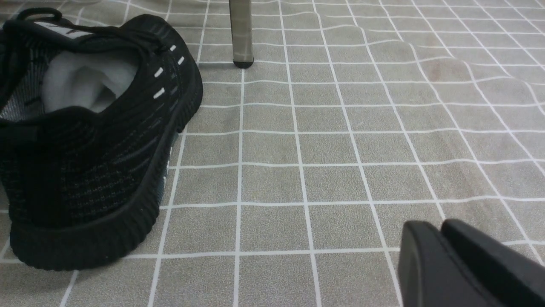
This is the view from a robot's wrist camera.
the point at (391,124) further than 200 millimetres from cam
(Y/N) Y
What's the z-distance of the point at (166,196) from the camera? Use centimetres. 27.9
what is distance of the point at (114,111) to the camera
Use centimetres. 21.1
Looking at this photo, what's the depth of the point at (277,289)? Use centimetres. 22.9
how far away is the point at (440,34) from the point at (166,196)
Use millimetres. 399
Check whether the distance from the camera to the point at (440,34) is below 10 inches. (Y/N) N
